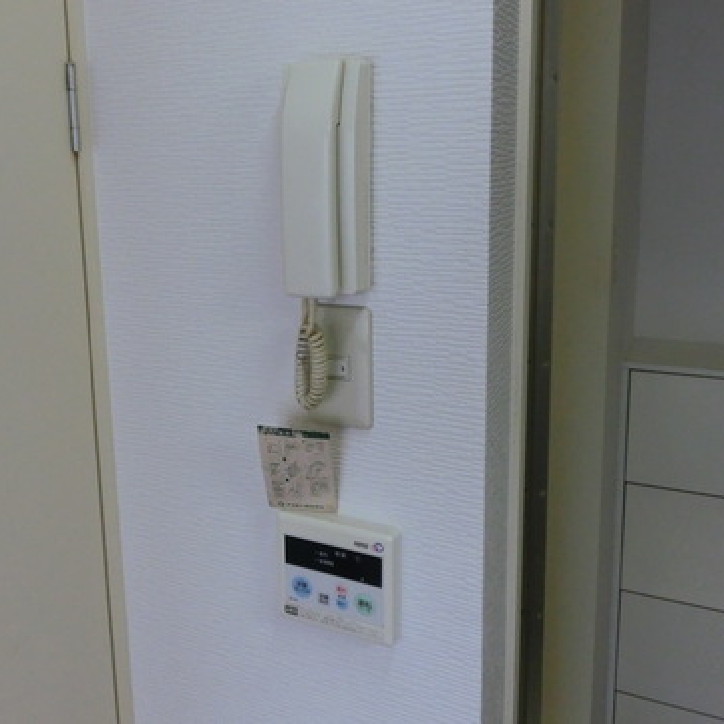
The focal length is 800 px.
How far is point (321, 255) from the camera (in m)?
0.71
